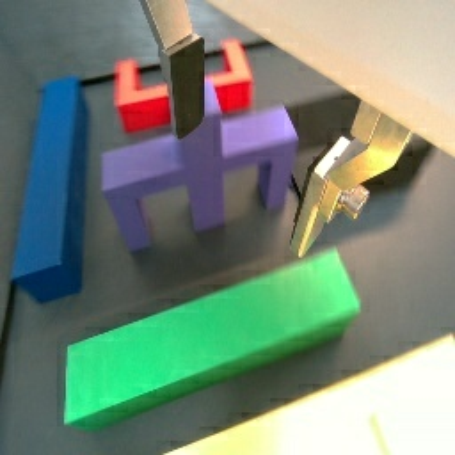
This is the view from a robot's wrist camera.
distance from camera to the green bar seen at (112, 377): 177 millimeters
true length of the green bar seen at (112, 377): 197 millimeters
